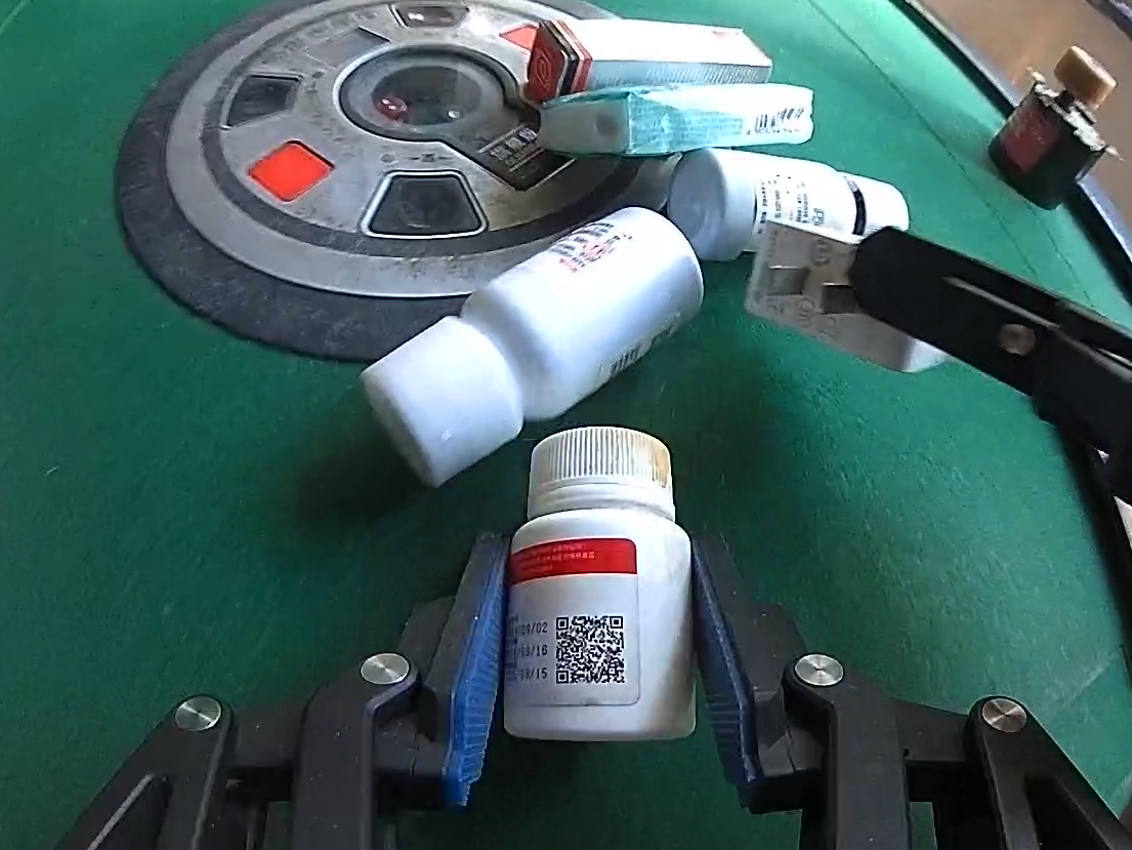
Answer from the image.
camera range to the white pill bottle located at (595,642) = 9.5 cm
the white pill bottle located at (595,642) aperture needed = 3.0 cm
